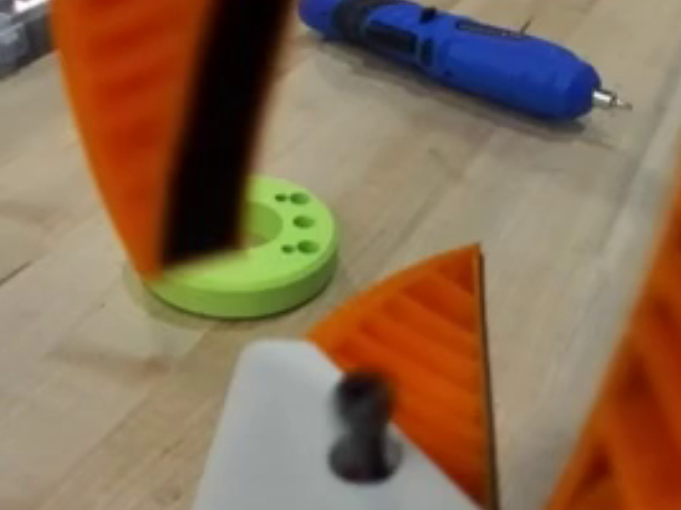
Using depth, how far is the point at x=330, y=128 from the small orange wedge located at x=417, y=373 in centimetres? If it isn't there, say "missing". -> Best guess: 37.2 cm.
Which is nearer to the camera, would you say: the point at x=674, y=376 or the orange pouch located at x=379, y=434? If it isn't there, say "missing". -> missing
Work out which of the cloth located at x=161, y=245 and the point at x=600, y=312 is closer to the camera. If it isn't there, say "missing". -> missing
